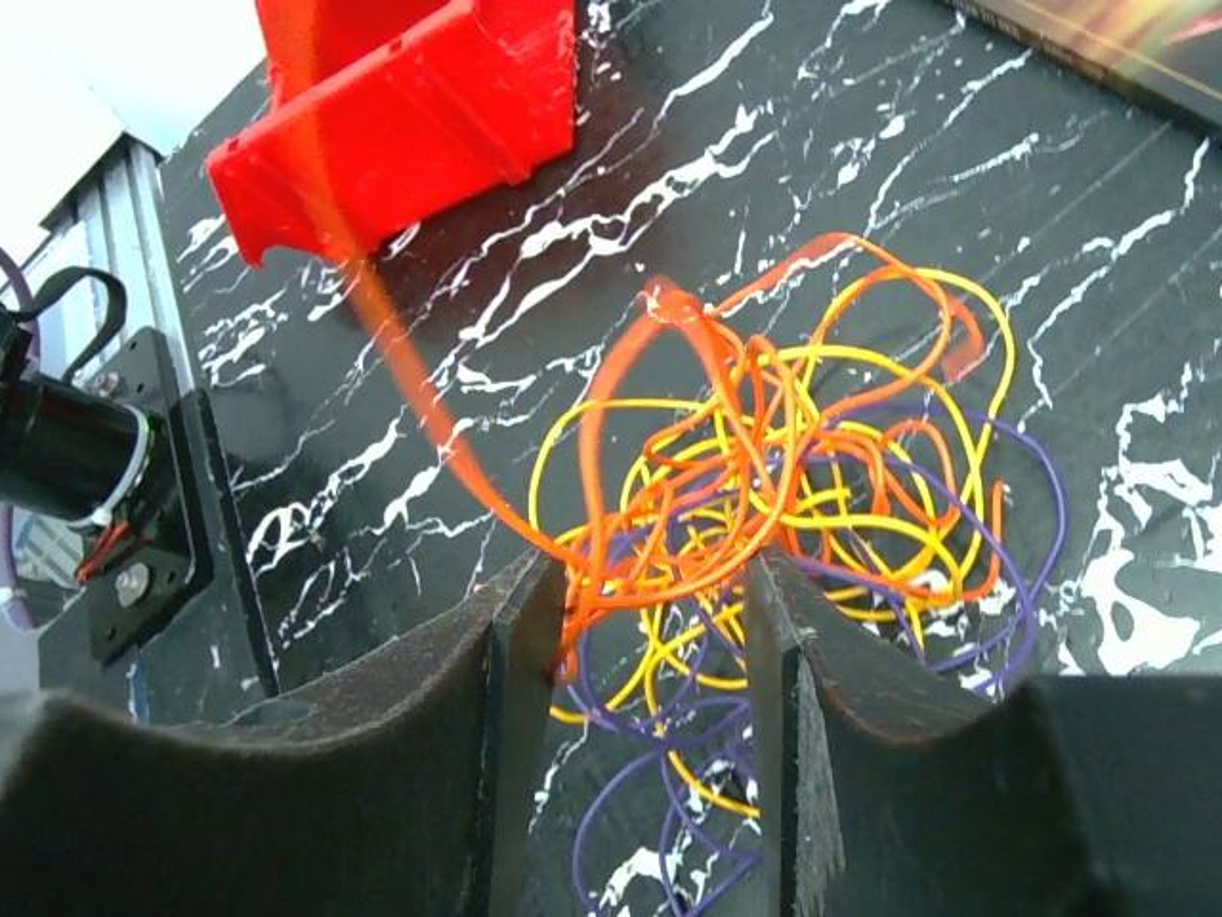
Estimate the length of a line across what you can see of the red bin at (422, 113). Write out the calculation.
True size ≈ 13.2 cm
Opposite edges: (243, 132), (573, 132)
Apparent size = 573 - 243 = 330 px
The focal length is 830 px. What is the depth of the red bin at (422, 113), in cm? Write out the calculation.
Distance from the camera = focal length × true size / apparent size = 830 × 13.2 / 330 = 33.2 cm
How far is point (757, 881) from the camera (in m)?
0.208
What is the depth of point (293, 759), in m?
0.048
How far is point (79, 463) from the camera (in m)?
0.375
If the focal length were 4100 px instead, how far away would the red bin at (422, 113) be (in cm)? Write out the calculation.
Distance from the camera = focal length × true size / apparent size = 4100 × 13.2 / 330 = 164.0 cm
